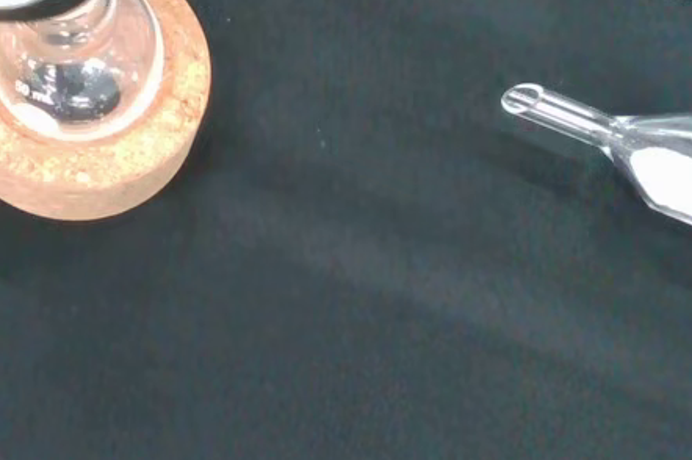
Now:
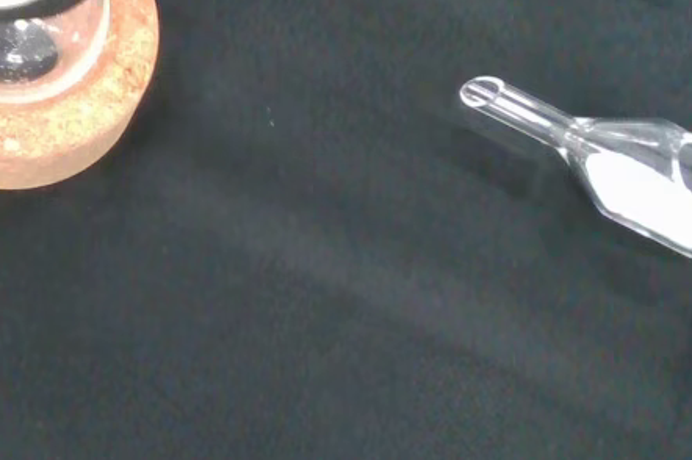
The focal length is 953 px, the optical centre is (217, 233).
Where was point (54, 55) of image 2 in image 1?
[117, 94]
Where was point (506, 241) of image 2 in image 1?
[557, 240]
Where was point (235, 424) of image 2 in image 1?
[306, 427]
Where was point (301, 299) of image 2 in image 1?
[361, 306]
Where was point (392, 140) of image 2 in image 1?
[438, 150]
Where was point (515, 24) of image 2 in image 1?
[552, 32]
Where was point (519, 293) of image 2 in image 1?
[573, 289]
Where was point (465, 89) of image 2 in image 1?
[506, 98]
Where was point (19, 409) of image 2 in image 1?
[105, 421]
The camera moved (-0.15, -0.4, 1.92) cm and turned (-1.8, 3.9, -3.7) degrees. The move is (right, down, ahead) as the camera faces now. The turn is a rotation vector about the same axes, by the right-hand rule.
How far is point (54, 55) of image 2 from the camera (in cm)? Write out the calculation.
Match in image 1: (117, 94)
Lens distortion: small
Corrected for the turn = (117, 94) rotated by (1.8, -3.9, 3.7) degrees = (61, 53)
Parallax in x = 61 - 54 = 7 px, too small to triangulate
Depth ≈ 24.6 cm
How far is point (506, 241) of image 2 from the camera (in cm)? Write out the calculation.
Match in image 1: (557, 240)
Lens distortion: small
Corrected for the turn = (557, 240) rotated by (1.8, -3.9, 3.7) degrees = (485, 230)
Parallax in x = 485 - 506 = -21 px
Pixels from centre = 485 - 217 = 268 px
Depth = (focal length · move right - pixels from centre · move ahead) / parallax = (953 · (-0.15) - 268 · 1.92) / (-21) = (-142.95 - 514.56) / (-21) = -657.51 / (-21) = 31.3 cm
